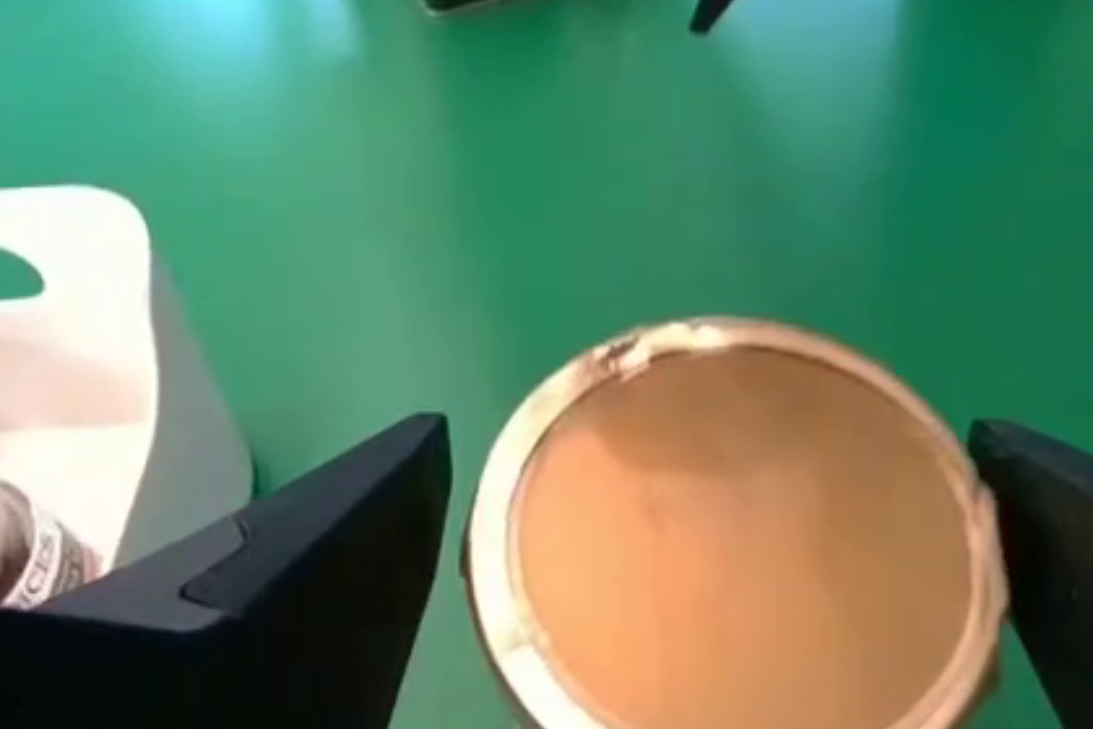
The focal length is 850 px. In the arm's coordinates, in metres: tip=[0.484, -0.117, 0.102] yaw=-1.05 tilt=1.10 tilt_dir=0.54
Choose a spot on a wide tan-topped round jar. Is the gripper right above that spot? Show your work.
Wide tan-topped round jar: at (735, 558)
Spot straight below the gripper: (688, 458)
Offset right in the image ~ 0.002 m
Offset up in the image ~ -0.020 m
Image right, in the arm's axes = (cos(yaw), sin(yaw)) = (cos(-1.05), sin(-1.05)) = (0.498, -0.867)
Image up, in the arm's axes = (-sin(yaw), cos(yaw)) = (0.867, 0.498)
Move = offset right * image right + offset up * image up = 0.002 * (0.498, -0.867) + (-0.020) * (0.867, 0.498) = (-0.016, -0.012) m
Target = tip + move = (0.484, -0.117) + (-0.016, -0.012) = (0.468, -0.129) m
Distance to move = sqrt((-0.016)**2 + (-0.012)**2) = 0.02000 m
Lined up (within 0.02 m)? 0.02000 >= 0.02, so no
